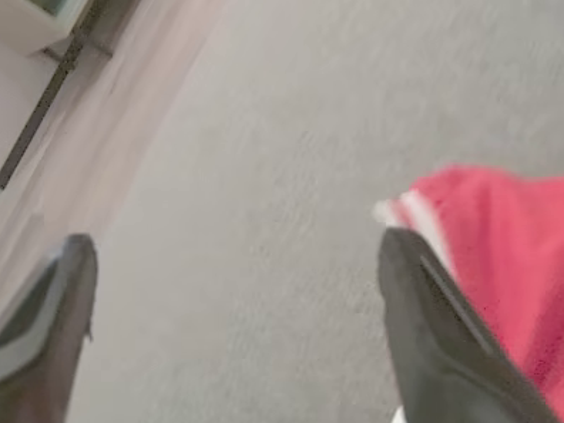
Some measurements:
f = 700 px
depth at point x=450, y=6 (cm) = 32
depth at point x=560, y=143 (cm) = 23
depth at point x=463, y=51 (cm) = 29
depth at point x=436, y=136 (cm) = 28
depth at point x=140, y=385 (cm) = 38
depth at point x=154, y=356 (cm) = 38
